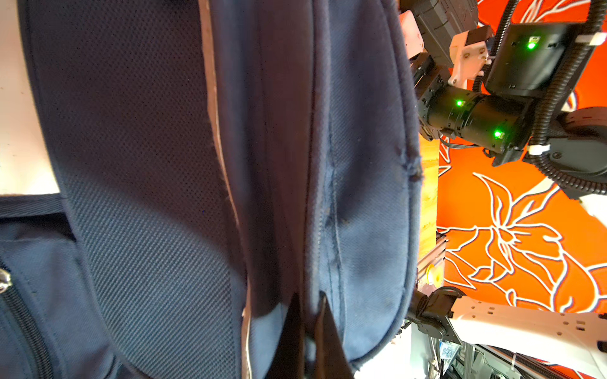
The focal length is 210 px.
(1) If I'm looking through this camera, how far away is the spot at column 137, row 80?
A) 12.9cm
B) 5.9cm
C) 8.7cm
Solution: C
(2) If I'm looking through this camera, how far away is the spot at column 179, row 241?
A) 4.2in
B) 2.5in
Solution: A
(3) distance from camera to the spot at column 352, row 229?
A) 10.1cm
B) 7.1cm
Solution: A
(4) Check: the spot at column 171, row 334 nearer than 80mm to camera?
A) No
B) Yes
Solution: A
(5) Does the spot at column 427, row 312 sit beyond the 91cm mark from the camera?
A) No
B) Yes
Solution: A
